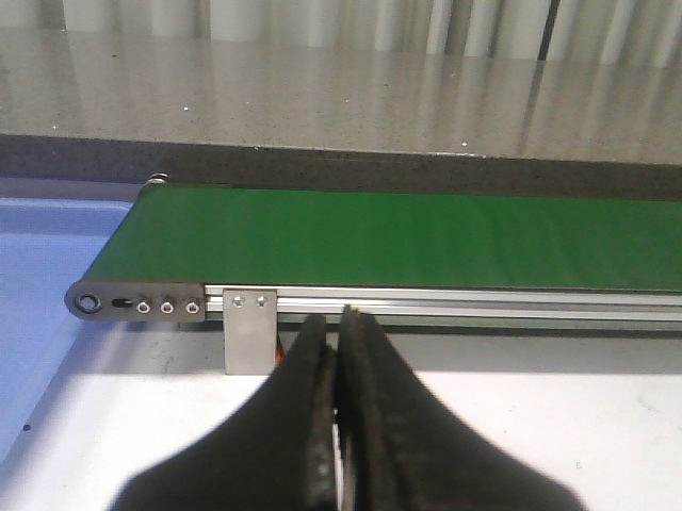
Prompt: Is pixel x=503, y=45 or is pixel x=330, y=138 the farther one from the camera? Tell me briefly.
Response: The farther one is pixel x=503, y=45.

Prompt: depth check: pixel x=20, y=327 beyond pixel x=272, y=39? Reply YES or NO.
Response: NO.

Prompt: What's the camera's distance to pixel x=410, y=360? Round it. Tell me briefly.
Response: Depth: 38 cm.

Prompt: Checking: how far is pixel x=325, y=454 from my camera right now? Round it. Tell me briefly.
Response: 7 cm.

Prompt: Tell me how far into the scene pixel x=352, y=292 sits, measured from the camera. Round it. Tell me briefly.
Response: Estimated at 33 cm.

